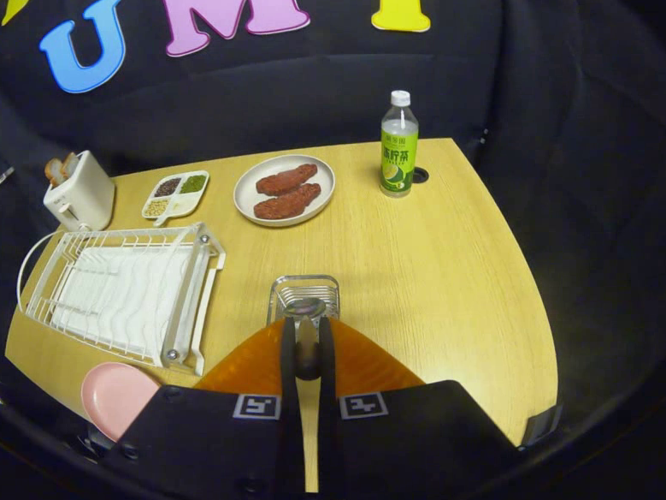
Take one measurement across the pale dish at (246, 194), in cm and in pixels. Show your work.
Real span ≈ 20.2 cm
Opposite edges: (234, 190), (333, 190)
Span in pixels = 333 - 234 = 99 px
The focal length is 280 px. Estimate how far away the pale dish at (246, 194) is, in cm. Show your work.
Depth = focal length × real span / span in pixels = 280 × 20.2 / 99 = 57.1 cm
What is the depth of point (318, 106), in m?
0.674
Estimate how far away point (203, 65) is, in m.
0.565
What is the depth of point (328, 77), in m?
0.617
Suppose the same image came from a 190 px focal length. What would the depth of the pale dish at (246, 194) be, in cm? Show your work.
Depth = focal length × real span / span in pixels = 190 × 20.2 / 99 = 38.8 cm
